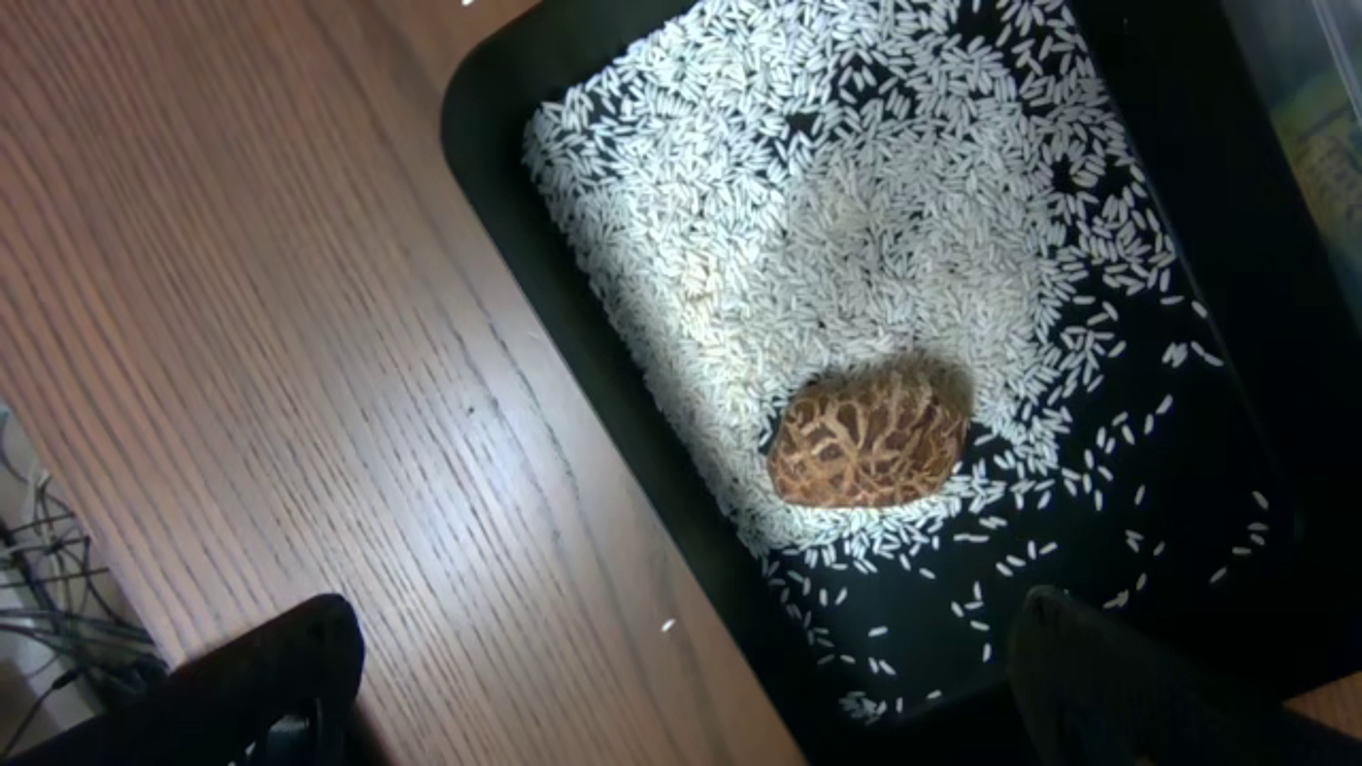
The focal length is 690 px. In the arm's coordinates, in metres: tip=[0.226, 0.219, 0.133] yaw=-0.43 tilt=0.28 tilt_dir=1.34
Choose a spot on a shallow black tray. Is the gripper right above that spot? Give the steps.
Shallow black tray: pixel (1269, 628)
Going straight down, the gripper lands at: (707, 411)
Offset right in the picture ≈ 0.185 m
Offset up in the picture ≈ -0.066 m
Picture right, in the arm's axes = (cos(yaw), sin(yaw)) = (cos(-0.43), sin(-0.43)) = (0.909, -0.417)
Picture up, in the arm's axes = (-sin(yaw), cos(yaw)) = (0.417, 0.909)
Move = offset right × picture right + offset up × picture up = 0.185 × (0.909, -0.417) + (-0.066) × (0.417, 0.909) = (0.141, -0.137) m
Goal = tip + move = (0.226, 0.219) + (0.141, -0.137) = (0.367, 0.082) m
Distance to move = √(0.141² + (-0.137)²) = 0.197 m
Lined up (within 0.02 m)? 0.197 ≥ 0.02, so no
